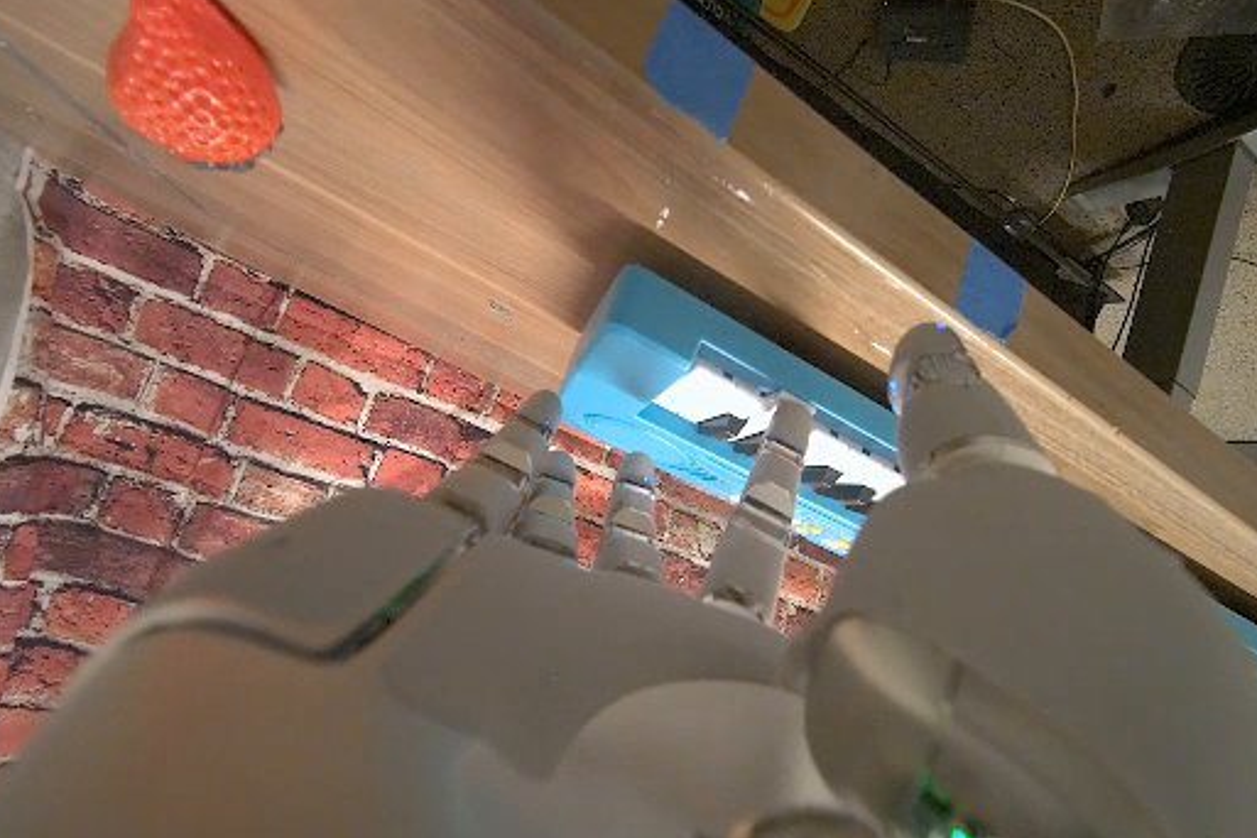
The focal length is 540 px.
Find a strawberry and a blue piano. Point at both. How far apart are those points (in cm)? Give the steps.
Strawberry: pixel (194, 79), depth: about 15.0 cm
Blue piano: pixel (702, 371), depth: about 18.5 cm
Difference in the image plane: about 15.7 cm
Depth difference = 18.5 - 15.0 = 3.5 cm
Distance = sqrt(difference in the image plane^2 + depth difference^2) = sqrt(15.7^2 + 3.5^2) = 16.1 cm
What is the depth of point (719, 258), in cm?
17.1
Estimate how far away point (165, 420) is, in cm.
68.7
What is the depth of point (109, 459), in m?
0.668
